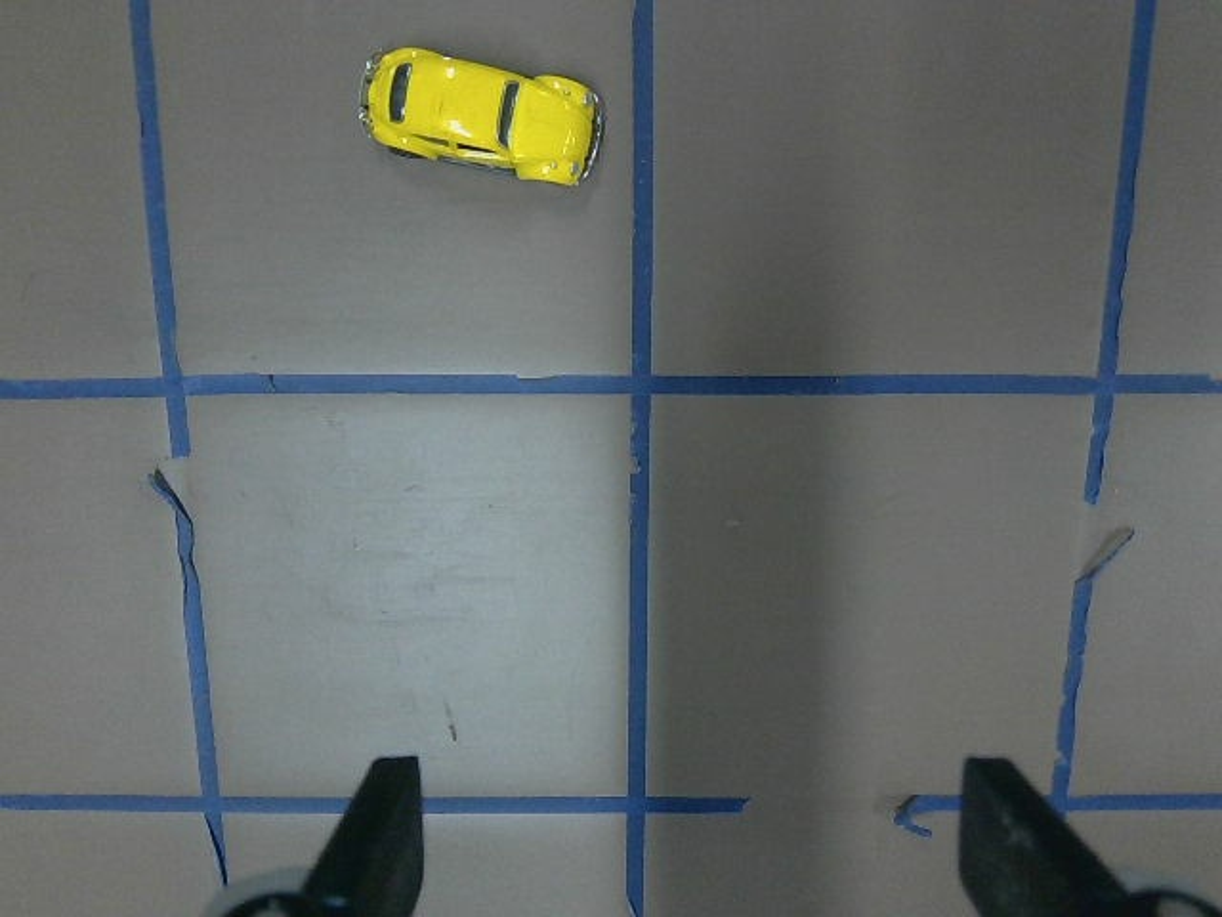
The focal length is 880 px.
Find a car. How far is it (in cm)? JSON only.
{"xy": [430, 106], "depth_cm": 40.9}
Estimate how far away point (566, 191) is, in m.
0.44
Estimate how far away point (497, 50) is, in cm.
43.0
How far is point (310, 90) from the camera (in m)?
0.43
